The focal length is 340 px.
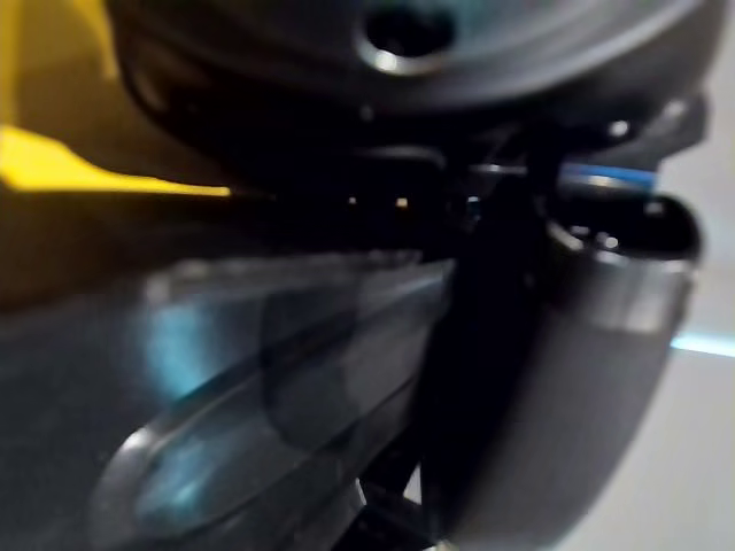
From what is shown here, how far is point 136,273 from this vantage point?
0.039 meters

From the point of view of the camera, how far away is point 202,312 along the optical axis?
0.037 metres

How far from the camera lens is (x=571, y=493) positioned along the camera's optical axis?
1.95 inches

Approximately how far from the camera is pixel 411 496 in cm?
7.6

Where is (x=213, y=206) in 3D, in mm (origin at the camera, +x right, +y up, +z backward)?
(-27, 14, -55)

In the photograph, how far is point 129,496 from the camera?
0.117ft

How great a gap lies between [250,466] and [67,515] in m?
0.018

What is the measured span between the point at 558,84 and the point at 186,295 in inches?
1.83

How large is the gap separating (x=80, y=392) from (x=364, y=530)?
0.182 ft

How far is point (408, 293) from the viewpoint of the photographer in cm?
4.9

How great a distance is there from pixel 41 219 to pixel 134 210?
0.52 inches

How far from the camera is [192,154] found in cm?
6.5

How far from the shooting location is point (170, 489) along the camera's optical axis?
0.039 meters

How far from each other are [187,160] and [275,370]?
50 millimetres

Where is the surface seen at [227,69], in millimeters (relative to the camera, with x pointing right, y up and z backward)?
(-17, 25, -38)

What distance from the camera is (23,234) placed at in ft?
0.159

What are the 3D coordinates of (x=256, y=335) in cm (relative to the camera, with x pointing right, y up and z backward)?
(-1.5, -0.5, -4.1)

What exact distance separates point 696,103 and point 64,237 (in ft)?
0.304
